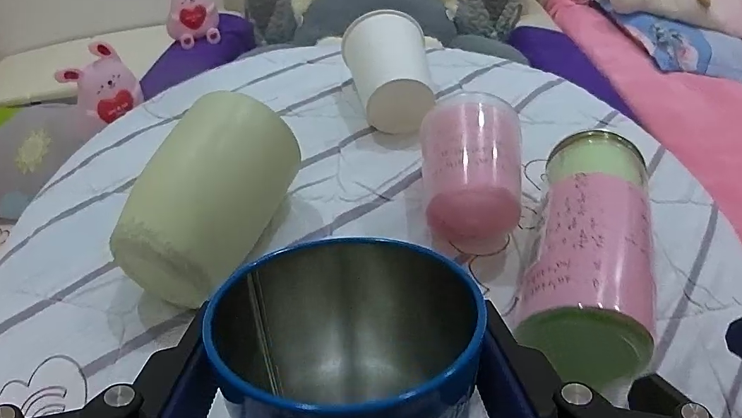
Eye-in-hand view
Which direction should the pink cup located at [473, 136] be nudged, right or left, to bring it sideways toward the blue steel cup located at [344, 347] in the picture?

Left

Suppose a haze effect is added that grows stronger toward the bottom of the picture; which of the blue steel cup located at [344, 347] or the white cup located at [383, 44] looks hazier?

The blue steel cup

Would pushing the blue steel cup located at [344, 347] to the right, as seen from the camera, move it toward the pink cup located at [473, 136]?

Yes

Flicking between left and right images of a stereo camera here, which would appear to jump more: the blue steel cup located at [344, 347] or the white cup located at [383, 44]?

The blue steel cup

Treating the picture as a map oriented with south at the top, which is further south: the white cup located at [383, 44] or the pink cup located at [473, 136]?

The white cup

